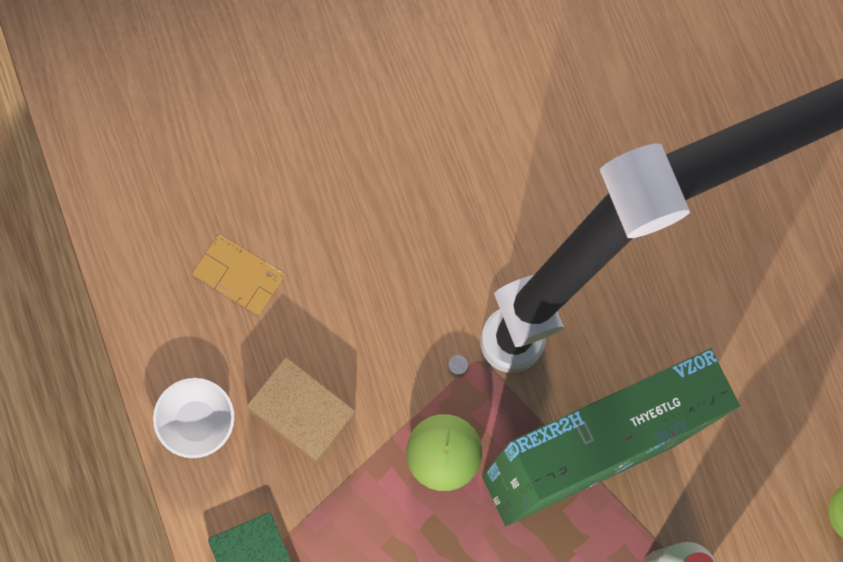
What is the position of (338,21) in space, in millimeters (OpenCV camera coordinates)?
(-94, -293, 1886)

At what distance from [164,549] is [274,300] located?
2.882 feet

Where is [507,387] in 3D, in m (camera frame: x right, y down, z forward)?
(0.092, 0.115, 1.803)

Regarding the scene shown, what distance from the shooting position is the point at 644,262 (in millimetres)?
1842

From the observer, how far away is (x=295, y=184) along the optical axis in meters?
1.842

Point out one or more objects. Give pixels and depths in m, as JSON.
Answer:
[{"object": "card", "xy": [238, 274], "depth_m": 1.816}, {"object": "box", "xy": [608, 436], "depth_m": 1.485}]

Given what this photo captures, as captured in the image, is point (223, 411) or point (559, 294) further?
point (223, 411)

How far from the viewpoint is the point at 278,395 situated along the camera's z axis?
1.745 m

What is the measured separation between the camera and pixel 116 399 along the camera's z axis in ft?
8.563

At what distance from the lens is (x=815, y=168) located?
1.875m

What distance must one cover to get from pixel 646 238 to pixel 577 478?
0.447m

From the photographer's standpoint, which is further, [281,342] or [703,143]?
[281,342]

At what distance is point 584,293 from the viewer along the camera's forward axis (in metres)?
1.831

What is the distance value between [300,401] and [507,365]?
0.223 m

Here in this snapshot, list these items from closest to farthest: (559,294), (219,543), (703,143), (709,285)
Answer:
1. (703,143)
2. (559,294)
3. (219,543)
4. (709,285)

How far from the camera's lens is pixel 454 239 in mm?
1837

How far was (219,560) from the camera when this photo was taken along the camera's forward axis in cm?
172.5

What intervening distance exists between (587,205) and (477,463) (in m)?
0.325
